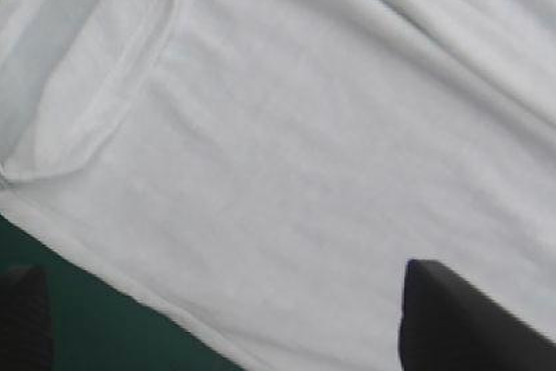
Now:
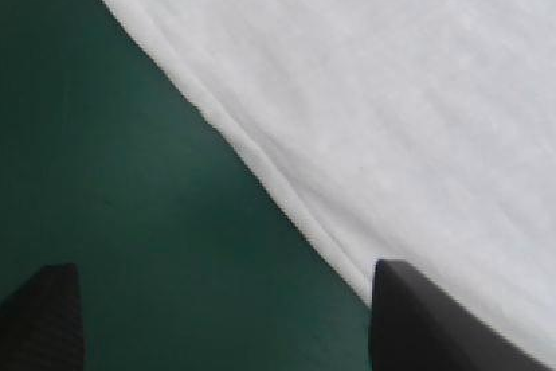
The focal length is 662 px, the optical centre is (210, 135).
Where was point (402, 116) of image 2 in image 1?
[283, 252]
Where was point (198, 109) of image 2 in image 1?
[129, 296]
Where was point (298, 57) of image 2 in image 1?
[193, 232]
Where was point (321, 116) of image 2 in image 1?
[225, 271]
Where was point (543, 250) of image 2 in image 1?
hidden
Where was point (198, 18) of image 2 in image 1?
[111, 227]
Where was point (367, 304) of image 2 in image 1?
out of view
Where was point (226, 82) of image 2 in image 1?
[146, 268]
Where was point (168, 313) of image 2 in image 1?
out of view
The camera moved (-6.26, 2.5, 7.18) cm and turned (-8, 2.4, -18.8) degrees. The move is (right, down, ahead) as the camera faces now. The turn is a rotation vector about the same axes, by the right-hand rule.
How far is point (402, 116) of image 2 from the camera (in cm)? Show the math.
Match in image 1: (283, 252)
Lens distortion: small
Corrected for the turn = (283, 252) rotated by (8, -2.4, 18.8) degrees = (229, 172)
Disparity in x = 229 - 402 = -173 px
Pixels from centre = 229 - 210 = 19 px
Depth = (focal length * move right - pixels from centre * move ahead) / disparity = (662 * (-6.26) - 19 * 7.18) / (-173) = (-4144.12 - 136.42) / (-173) = -4280.54 / (-173) = 24.7 cm
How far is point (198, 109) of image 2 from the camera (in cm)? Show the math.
Match in image 1: (129, 296)
Lens distortion: small
Corrected for the turn = (129, 296) rotated by (8, -2.4, 18.8) degrees = (71, 165)
Disparity in x = 71 - 198 = -127 px
Pixels from centre = 71 - 210 = -139 px
Depth = (focal length * move right - pixels from centre * move ahead) / disparity = (662 * (-6.26) - (-139) * 7.18) / (-127) = (-4144.12 - (-998.02)) / (-127) = -3146.1 / (-127) = 24.8 cm
